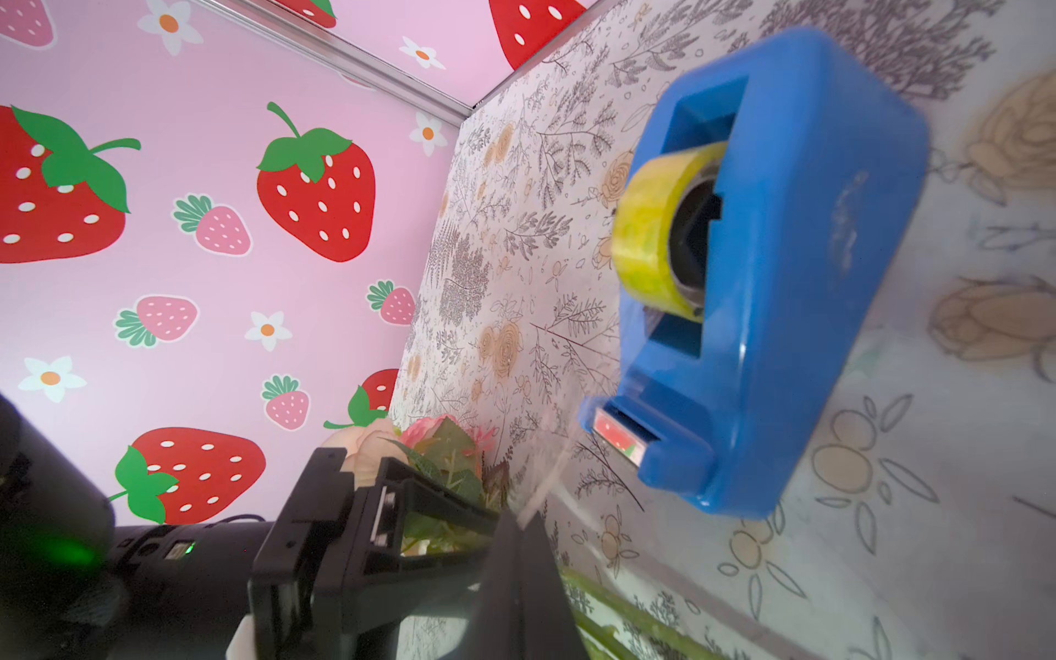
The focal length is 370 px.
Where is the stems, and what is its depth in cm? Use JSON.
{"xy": [642, 617], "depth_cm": 14.1}
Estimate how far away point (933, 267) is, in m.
0.091
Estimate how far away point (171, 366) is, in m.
0.558
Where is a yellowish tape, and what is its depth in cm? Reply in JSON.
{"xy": [656, 229], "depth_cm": 9.1}
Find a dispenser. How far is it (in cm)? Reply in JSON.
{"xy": [799, 286], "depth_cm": 8.8}
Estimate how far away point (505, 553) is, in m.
0.077
